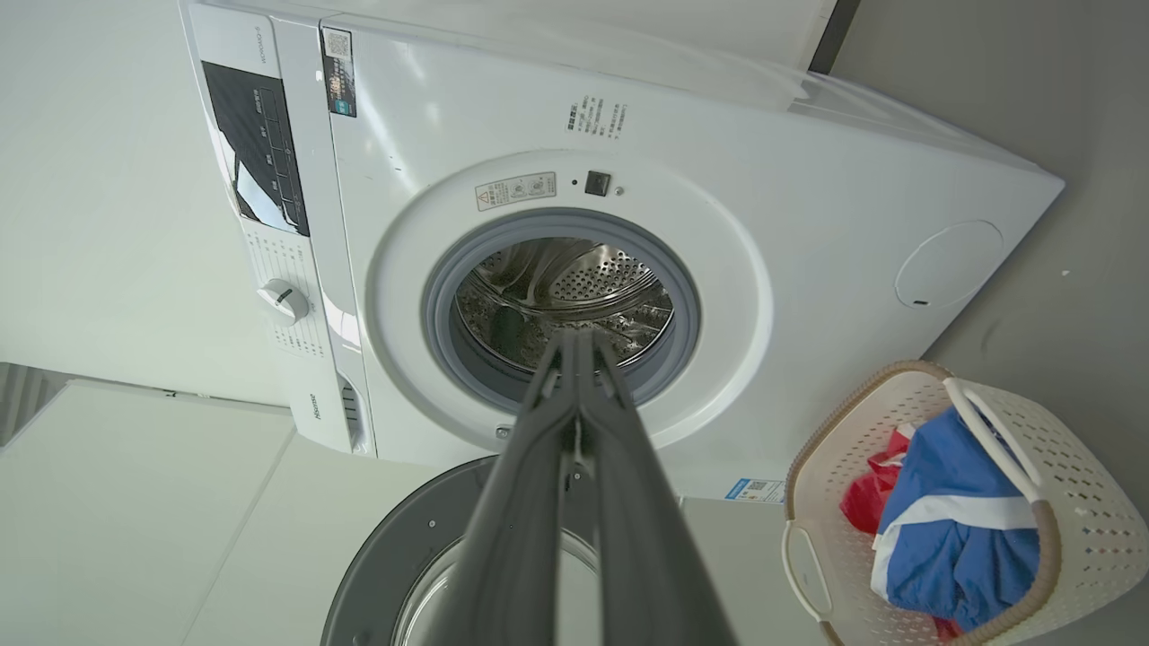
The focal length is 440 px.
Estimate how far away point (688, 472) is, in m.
0.705
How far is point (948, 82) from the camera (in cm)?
58.9
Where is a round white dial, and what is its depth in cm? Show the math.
Pixel: (281, 294)
Edge pixels: (270, 280), (297, 320)
Span in pixels = sqrt((297 - 270)^2 + (320 - 280)^2) = 48 px
Actual span ≈ 5.3 cm
Depth = focal length * actual span / span in pixels = 440 * 5.3 / 48 = 48.6 cm
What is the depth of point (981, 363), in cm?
49.7
